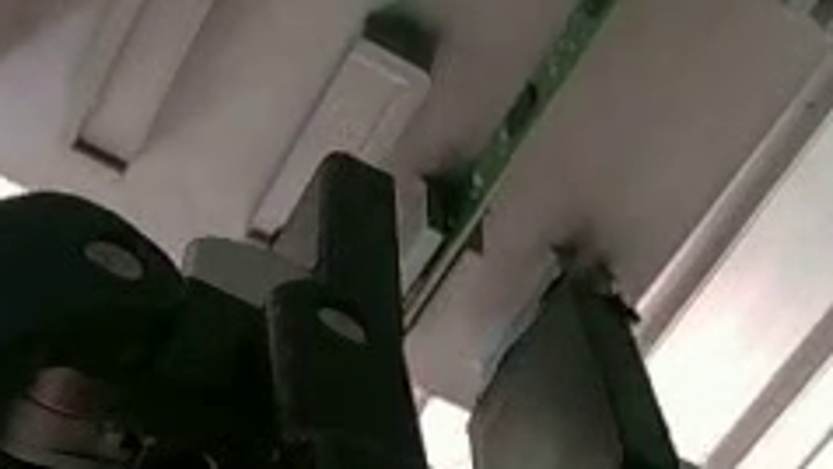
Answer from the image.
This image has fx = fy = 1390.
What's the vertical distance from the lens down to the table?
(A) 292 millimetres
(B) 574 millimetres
A
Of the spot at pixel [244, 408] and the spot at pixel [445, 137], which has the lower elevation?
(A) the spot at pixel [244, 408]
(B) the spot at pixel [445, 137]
B
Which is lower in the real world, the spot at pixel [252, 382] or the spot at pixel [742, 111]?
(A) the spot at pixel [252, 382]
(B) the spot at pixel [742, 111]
B
